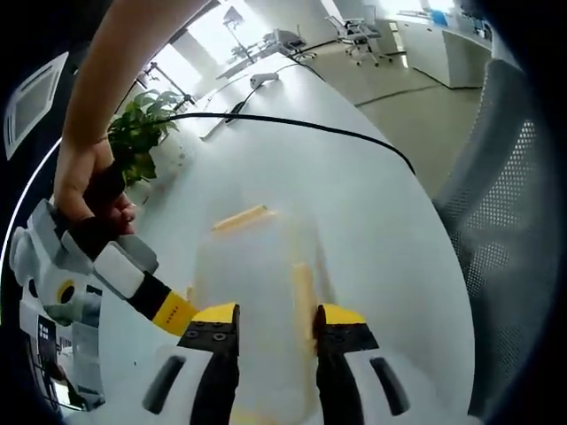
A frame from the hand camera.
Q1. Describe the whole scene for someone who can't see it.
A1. A wide-angle view looks over a long white table in a bright office, with a gripper's fingers reaching in from the bottom edge. A person's arm comes in from the upper left, holding a white and grey device, near a leafy green plant. A mesh chair back is on the right, and more desks and chairs are in the background.

Q2. Measure the potted plant near 137,137 to the white table near 354,204, straight line. Answer in a sentence.
A2. Measured point to point, the potted plant near 137,137 and the white table near 354,204 are 572 millimeters apart.

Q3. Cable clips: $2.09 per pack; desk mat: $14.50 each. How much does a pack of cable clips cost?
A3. A pack of cable clips costs $2.09.

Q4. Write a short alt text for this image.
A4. A gripper's view of a white office table, with a person's arm holding a device on the left.

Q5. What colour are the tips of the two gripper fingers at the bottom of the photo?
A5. Yellow, with black below

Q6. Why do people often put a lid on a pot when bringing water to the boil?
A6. The lid keeps heat in, so the water boils sooner.

Q7. I need to know: is the potted plant near 137,137 nearer the camera than the white table near 354,204 is? Answer yes or no.
A7. No.

